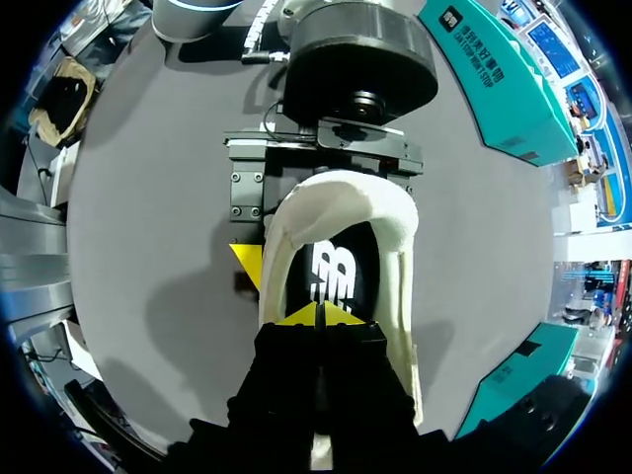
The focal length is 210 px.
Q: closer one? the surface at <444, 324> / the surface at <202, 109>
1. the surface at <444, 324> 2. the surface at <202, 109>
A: 2
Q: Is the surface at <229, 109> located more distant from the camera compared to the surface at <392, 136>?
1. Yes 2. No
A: 1
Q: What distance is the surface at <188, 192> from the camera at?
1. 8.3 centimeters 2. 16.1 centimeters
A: 2
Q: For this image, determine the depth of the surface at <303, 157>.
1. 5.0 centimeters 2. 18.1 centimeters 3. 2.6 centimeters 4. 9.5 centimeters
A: 2
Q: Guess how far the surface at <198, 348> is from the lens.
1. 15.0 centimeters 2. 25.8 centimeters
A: 1
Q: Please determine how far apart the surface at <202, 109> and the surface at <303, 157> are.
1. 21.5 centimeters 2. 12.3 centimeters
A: 2
